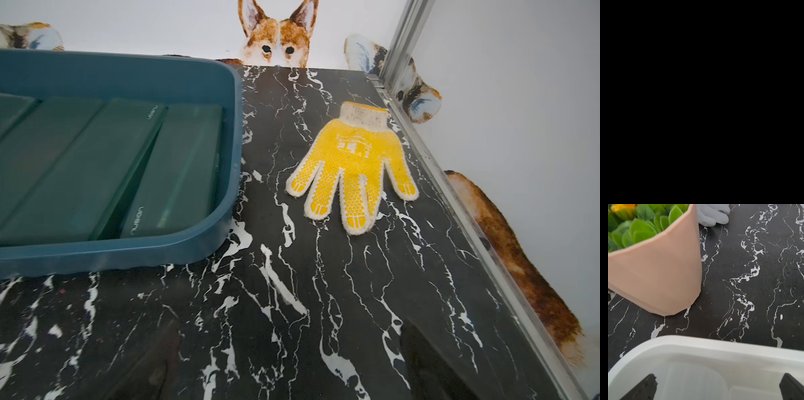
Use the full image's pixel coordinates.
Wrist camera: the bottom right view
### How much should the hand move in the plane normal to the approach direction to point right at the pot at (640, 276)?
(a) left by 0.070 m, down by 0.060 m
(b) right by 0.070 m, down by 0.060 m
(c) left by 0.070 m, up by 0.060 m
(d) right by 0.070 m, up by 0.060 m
c

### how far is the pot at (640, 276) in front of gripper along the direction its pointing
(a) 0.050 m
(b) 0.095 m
a

